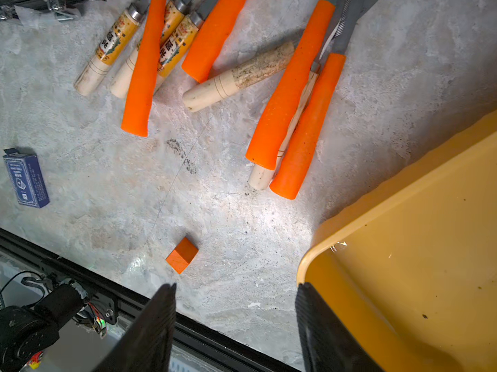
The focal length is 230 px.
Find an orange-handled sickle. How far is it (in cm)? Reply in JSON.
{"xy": [203, 54], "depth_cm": 24.3}
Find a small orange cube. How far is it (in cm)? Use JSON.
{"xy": [185, 251], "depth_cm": 33.3}
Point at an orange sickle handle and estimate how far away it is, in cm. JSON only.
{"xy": [287, 182], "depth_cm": 25.1}
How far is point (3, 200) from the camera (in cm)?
49.0
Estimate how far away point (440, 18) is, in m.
0.19
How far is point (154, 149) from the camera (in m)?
0.32
